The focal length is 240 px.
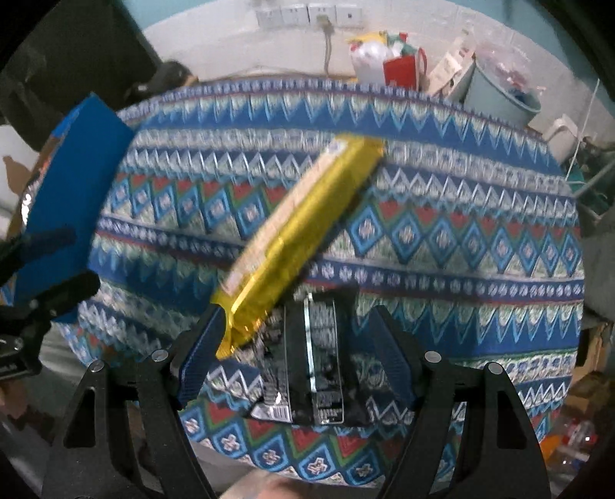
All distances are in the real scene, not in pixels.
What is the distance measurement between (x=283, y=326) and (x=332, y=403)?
65 mm

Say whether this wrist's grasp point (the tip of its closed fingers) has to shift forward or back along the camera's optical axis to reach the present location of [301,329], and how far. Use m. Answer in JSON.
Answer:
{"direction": "forward", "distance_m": 0.028}

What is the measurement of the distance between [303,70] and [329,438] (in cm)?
99.3

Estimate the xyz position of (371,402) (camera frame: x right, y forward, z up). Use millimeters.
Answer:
(59, 152, -121)

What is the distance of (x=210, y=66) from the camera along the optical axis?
0.72m

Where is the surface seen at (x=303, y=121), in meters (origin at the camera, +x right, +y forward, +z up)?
(0.006, 0.232, 0.139)

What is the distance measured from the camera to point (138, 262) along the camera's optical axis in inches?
8.53

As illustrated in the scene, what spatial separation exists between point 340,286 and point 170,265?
0.17 m

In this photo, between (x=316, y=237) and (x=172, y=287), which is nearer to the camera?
(x=316, y=237)

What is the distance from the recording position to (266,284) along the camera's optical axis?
6.59 inches

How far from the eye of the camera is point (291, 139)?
0.23 meters

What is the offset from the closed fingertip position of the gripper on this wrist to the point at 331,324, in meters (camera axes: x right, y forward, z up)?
(0.023, 0.028, -0.016)

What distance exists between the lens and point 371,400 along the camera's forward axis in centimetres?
15.3

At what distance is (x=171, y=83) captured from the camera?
2.204 feet

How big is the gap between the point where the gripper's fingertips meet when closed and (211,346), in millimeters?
54

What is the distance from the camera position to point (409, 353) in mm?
73

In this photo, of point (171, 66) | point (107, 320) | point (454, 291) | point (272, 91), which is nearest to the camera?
point (454, 291)

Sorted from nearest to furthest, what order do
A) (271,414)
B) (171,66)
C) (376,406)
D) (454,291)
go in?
1. (271,414)
2. (376,406)
3. (454,291)
4. (171,66)

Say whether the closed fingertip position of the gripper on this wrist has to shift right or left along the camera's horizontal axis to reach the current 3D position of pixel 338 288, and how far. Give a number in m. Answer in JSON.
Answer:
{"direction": "right", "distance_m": 0.033}

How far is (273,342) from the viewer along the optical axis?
0.512 feet

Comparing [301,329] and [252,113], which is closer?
[301,329]

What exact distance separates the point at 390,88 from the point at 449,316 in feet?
0.80

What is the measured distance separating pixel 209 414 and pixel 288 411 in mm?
82

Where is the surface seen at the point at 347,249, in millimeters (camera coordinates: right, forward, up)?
(43, 201, -1)

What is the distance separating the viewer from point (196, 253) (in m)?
0.22

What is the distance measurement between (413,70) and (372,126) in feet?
1.50

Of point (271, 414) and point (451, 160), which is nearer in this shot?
point (271, 414)
